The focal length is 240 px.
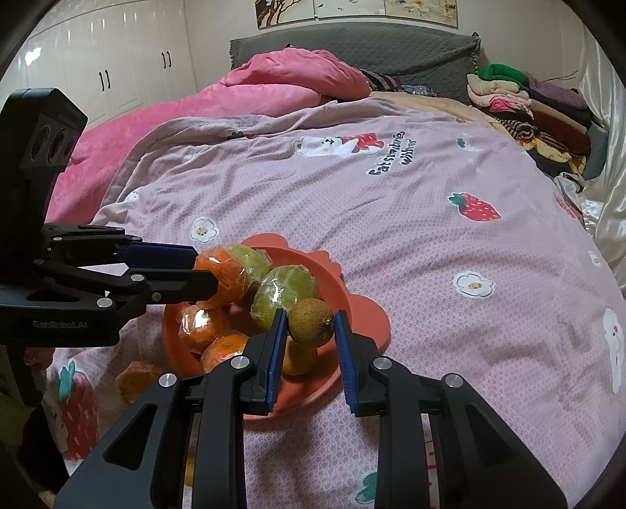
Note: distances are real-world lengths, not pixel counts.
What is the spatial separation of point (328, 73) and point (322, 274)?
0.886 m

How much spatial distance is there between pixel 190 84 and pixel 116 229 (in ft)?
9.662

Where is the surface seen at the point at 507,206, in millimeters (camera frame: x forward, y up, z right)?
(234, 70, 263)

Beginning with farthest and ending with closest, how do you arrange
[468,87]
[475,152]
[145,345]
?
[468,87], [475,152], [145,345]

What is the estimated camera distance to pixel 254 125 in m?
0.465

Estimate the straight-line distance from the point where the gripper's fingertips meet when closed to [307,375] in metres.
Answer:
0.036

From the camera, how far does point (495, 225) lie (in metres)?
0.203

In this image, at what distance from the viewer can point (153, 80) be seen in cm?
155.8

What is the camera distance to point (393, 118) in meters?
0.517

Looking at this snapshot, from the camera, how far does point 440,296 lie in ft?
0.506

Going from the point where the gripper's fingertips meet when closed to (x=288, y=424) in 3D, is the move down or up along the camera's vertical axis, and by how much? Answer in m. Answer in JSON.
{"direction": "down", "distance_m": 0.055}

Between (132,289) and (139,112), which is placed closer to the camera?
(132,289)

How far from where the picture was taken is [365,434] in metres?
0.099

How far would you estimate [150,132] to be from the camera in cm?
34.1

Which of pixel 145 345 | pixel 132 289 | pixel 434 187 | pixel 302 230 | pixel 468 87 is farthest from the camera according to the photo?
pixel 468 87

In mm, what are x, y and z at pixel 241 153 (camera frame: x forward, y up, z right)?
(395, 190, -125)

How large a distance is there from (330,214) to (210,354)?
6.97 inches

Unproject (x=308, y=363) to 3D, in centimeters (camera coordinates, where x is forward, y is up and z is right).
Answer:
(13.4, -6.3, -0.1)

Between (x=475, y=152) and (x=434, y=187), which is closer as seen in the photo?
(x=434, y=187)

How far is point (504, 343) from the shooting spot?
0.116 meters

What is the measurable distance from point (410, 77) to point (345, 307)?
1.892 meters

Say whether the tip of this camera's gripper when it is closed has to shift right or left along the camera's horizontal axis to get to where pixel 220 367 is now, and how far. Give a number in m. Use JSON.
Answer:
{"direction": "left", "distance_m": 0.032}

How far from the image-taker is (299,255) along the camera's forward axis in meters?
0.194

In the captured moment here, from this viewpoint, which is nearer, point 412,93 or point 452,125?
point 452,125

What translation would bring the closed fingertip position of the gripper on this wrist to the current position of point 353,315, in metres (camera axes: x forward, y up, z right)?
(0.018, 0.000, 0.026)

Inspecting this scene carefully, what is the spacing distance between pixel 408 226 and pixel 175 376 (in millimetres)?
215

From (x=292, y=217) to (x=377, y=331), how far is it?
0.499 feet
